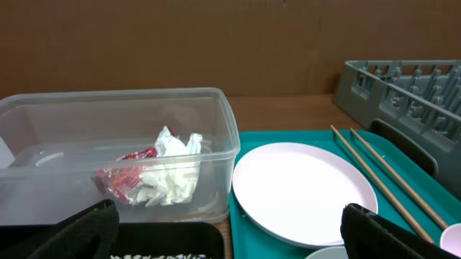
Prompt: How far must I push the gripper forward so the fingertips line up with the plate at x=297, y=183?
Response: About 19.6 centimeters along the axis.

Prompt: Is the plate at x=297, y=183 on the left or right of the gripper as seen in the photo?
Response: Right, no doubt.

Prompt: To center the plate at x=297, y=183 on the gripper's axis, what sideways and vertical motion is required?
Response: Go 9.5 centimeters right and 14.4 centimeters down.

